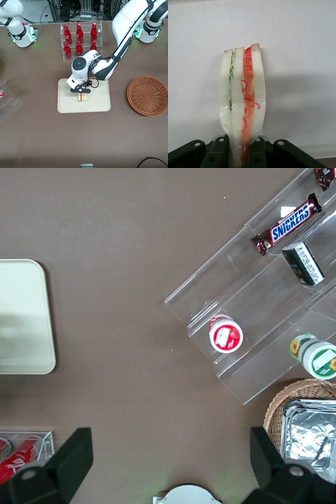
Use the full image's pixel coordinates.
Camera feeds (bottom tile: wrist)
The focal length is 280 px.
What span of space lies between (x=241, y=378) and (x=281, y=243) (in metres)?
0.278

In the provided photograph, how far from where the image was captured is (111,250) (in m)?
0.576

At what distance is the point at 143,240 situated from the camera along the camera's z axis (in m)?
0.564

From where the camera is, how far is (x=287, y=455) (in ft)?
1.970

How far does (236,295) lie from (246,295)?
0.021 m

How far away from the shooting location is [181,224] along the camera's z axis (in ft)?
1.799

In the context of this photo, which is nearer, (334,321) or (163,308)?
(334,321)

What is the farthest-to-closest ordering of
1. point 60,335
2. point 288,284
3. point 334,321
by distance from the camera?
1. point 60,335
2. point 288,284
3. point 334,321

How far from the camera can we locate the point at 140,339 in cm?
61.8

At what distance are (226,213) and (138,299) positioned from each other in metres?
0.247

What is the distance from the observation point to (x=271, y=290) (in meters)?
0.565

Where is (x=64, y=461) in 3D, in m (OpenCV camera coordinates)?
(-0.042, 0.051, 0.118)

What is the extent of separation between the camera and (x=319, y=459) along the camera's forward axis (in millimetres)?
568

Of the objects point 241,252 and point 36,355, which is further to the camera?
point 36,355

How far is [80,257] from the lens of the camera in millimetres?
588

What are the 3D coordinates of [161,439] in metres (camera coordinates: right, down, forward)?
(-0.014, 0.250, 0.677)

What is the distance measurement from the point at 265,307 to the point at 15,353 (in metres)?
0.562
